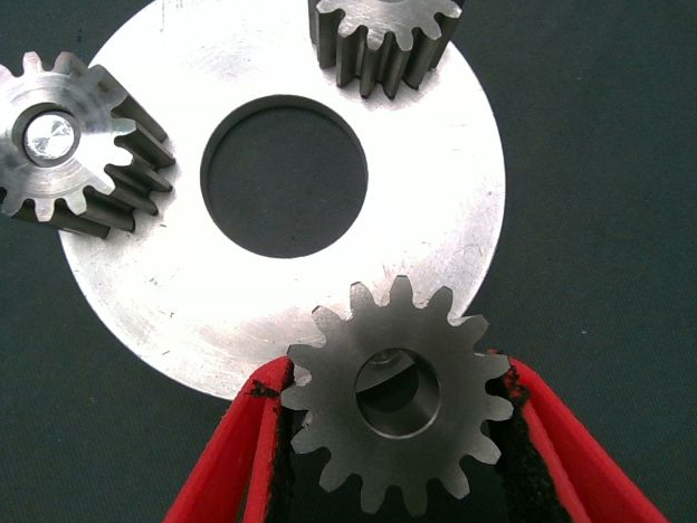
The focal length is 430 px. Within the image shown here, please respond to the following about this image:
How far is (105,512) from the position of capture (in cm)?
13.1

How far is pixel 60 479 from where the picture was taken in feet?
0.43

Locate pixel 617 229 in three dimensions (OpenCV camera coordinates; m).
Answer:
(0.092, -0.011, 0.144)

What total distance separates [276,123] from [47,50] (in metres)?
0.08

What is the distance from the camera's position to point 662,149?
0.15 metres

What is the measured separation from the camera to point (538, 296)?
0.14m

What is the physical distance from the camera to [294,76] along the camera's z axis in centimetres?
13.5

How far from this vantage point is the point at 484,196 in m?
0.14

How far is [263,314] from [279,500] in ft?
0.22

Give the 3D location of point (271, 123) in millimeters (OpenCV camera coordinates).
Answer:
(-25, -45, 141)

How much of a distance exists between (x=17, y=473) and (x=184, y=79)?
131 millimetres

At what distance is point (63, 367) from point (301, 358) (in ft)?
0.32

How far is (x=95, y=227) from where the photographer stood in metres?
0.12

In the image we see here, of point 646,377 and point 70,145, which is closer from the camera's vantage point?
point 70,145

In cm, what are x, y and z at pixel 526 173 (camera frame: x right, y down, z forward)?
(6.1, -3.0, 14.4)

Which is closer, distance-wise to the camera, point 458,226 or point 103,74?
point 103,74

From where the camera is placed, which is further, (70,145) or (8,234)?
(8,234)

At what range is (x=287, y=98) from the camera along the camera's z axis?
0.14 m

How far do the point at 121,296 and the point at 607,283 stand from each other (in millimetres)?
156

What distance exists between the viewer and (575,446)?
0.227ft

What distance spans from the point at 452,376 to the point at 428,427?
0.40 inches
